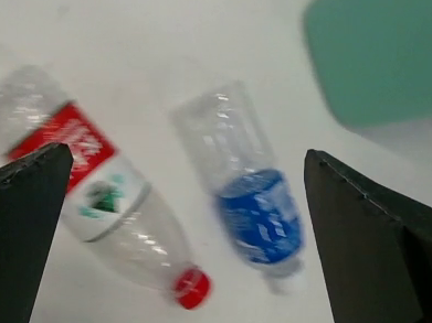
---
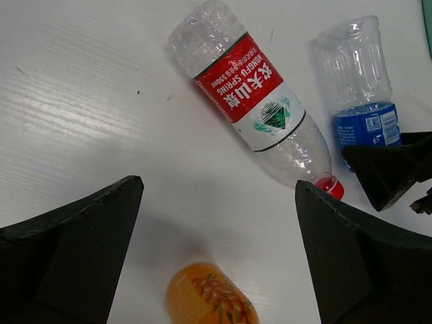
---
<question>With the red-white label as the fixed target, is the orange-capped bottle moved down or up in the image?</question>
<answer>up</answer>
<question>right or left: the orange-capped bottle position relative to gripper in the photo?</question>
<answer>left</answer>
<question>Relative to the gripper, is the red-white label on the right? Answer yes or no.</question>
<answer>yes</answer>
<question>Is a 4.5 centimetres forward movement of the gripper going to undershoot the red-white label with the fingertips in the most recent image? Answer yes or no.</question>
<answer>yes</answer>
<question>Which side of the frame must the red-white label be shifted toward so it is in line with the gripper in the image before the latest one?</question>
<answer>right</answer>
